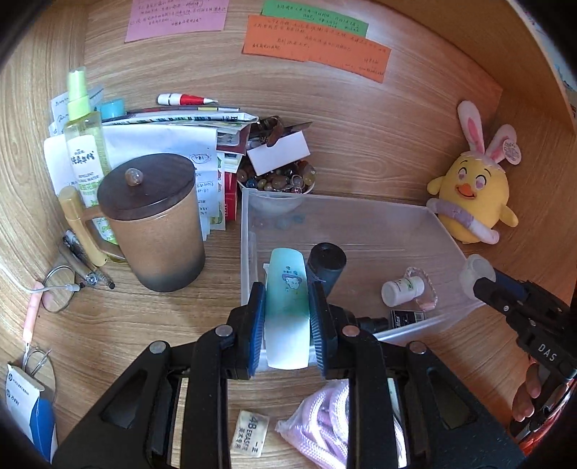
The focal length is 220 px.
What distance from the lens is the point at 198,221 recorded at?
0.193 meters

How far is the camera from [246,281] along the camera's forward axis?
0.142 metres

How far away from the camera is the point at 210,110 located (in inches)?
8.00

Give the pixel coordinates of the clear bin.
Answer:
(447, 231)

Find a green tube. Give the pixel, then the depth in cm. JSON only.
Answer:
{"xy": [287, 307], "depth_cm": 10.9}

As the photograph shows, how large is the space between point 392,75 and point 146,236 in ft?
1.246

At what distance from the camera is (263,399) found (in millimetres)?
146

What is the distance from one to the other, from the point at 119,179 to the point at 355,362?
200 millimetres

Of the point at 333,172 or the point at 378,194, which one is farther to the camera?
the point at 378,194

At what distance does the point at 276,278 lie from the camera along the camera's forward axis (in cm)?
12.1

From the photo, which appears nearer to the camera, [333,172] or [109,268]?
[109,268]

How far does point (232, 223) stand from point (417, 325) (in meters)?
0.246

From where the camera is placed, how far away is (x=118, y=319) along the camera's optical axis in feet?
0.536

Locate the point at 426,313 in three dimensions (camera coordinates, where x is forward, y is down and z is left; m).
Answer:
(0.226, 0.099, -0.172)

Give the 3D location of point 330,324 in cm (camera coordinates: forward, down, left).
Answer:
(8.4, 3.7, -1.7)

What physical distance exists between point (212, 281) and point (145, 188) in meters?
0.122

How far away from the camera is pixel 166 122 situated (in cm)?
16.3

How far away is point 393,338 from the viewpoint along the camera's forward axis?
136mm

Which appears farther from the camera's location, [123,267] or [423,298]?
[423,298]
